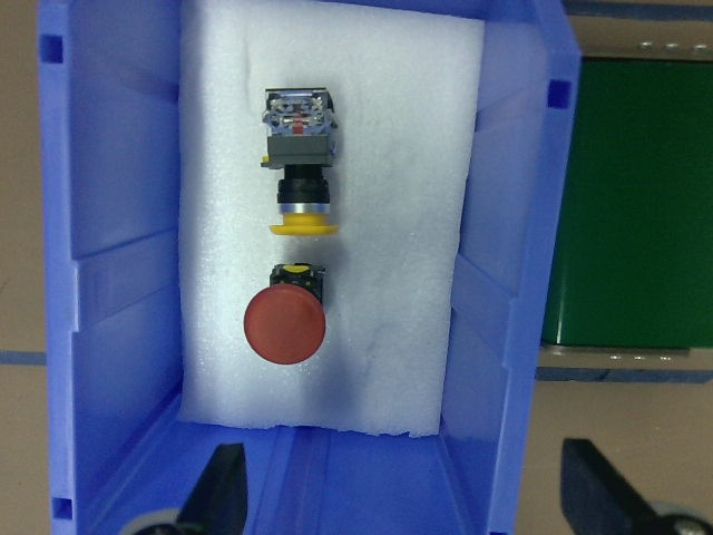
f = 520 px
- The red-capped button located at 285,326 - up or down from the gripper axis in the wrist image? Format: JSON
- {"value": "up"}
- How far off is the yellow-capped button located at 304,225 from the hand's fingertips (cm)? Format: JSON
- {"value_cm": 14.9}
- How far to go forward till I'm level with the red-capped button located at 285,326 (cm)? Format: JSON
- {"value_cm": 8.1}
- How far to the side of the end effector does the red-capped button located at 285,326 lie (cm)? Format: JSON Use signs: + is right.
- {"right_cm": -4.7}
